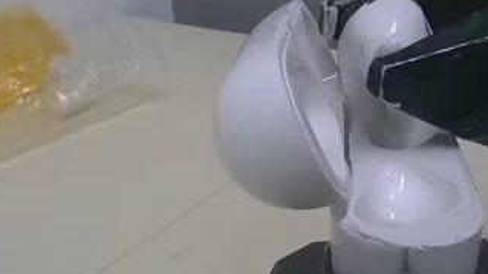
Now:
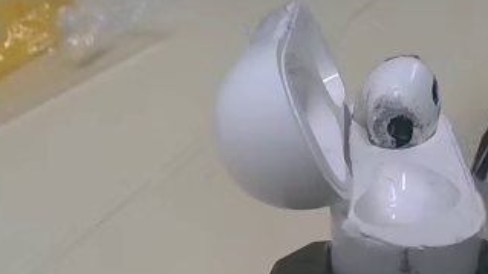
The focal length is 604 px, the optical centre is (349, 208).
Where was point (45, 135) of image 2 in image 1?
[17, 194]
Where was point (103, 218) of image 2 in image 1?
out of view
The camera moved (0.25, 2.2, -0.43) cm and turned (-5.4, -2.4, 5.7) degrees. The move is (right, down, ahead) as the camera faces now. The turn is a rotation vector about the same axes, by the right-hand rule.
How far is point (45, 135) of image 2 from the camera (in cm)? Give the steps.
Same point in image 1: (17, 194)
Lens distortion: small
Corrected for the turn = (17, 194) rotated by (5.4, 2.4, -5.7) degrees = (45, 169)
Disparity in y = 169 - 135 = 34 px
Pixels from centre = 169 - 208 = -39 px
Depth = (focal length * move down - pixels from centre * move ahead) / disparity = (604 * 2.2 - (-39) * (-0.43)) / 34 = (1328.8 - 16.77) / 34 = 1312.03 / 34 = 38.6 cm
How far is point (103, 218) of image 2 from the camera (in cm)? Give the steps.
Same point in image 1: out of view, so can't triangulate
Depth: about 29.7 cm
